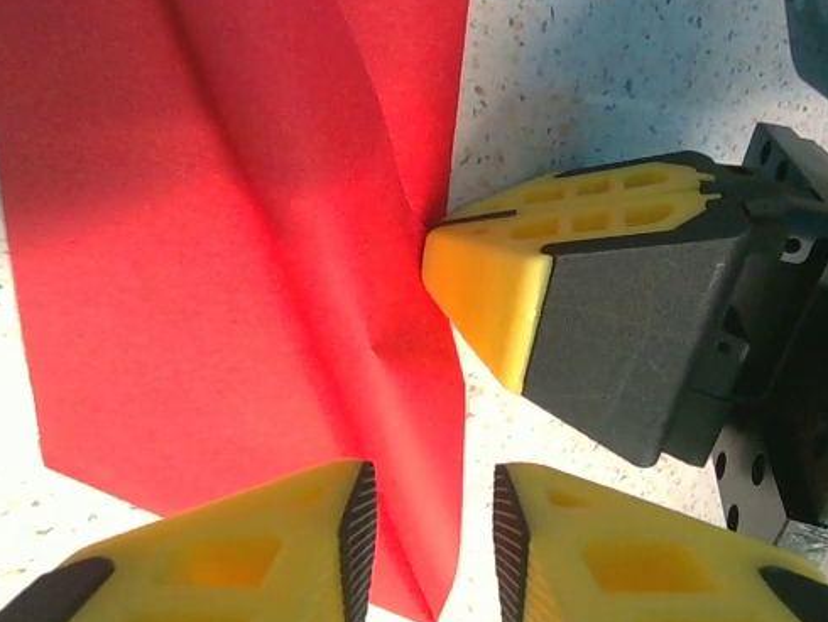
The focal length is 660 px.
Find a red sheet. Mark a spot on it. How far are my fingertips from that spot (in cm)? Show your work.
Where the fingertips would meet: pixel (434, 490), depth ~ 9.3 cm
Red sheet: pixel (220, 200), depth ~ 12.9 cm
Forward = object depth - fingertip depth = 12.9 - 9.3 = 3.6 cm
Right of the fingertips ~ -4.2 cm
Down from the fingertips ~ -4.4 cm
Straight-line distance = sqrt(forward**2 + right**2 + down**2) = sqrt(3.6**2 + (-4.2)**2 + (-4.4)**2) = 7.1 cm
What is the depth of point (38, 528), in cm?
13.0
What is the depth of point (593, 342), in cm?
13.5
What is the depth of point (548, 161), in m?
0.18
